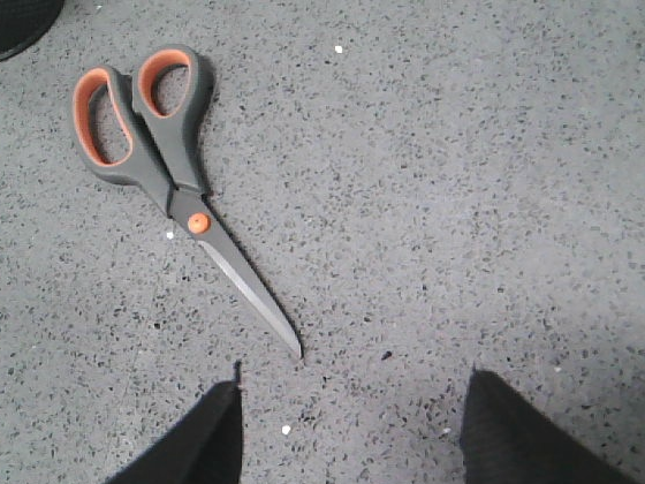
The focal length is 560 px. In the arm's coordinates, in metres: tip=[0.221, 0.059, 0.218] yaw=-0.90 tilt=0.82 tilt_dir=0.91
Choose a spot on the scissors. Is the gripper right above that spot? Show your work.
Scissors: pixel (160, 160)
Going straight down, the gripper lands at: (430, 463)
Gap right in the picture ~ -0.120 m
Gap up in the picture ~ 0.149 m
Picture right, in the arm's axes = (cos(yaw), sin(yaw)) = (cos(-0.90), sin(-0.90)) = (0.622, -0.783)
Picture up, in the arm's axes = (-sin(yaw), cos(yaw)) = (0.783, 0.622)
Move = gap right * picture right + gap up * picture up = -0.120 * (0.622, -0.783) + 0.149 * (0.783, 0.622) = (0.042, 0.187) m
Goal = tip + move = (0.221, 0.059) + (0.042, 0.187) = (0.263, 0.246) m
Distance to move = sqrt(0.042**2 + 0.187**2) = 0.192 m
Lined up (within 0.02 m)? 0.192 >= 0.02, so no
